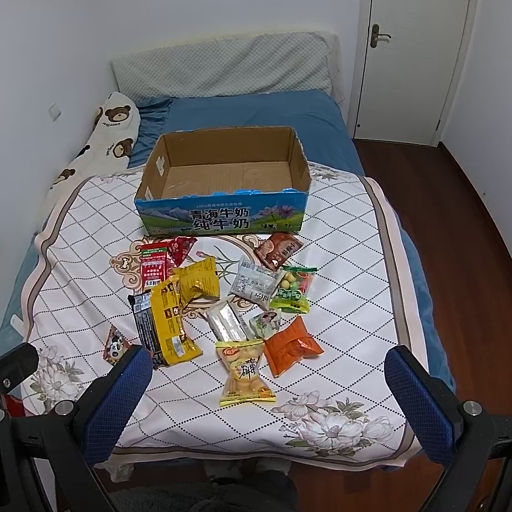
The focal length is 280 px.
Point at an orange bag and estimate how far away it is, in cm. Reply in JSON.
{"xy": [293, 343], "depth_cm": 47.5}
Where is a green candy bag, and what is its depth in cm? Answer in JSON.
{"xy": [291, 298], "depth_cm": 53.5}
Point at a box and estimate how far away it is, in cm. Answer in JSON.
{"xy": [243, 178], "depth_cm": 66.0}
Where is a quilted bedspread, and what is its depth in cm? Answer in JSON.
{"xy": [336, 414], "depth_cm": 39.6}
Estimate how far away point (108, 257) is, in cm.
56.6
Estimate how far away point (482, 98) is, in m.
1.288
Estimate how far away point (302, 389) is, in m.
0.446
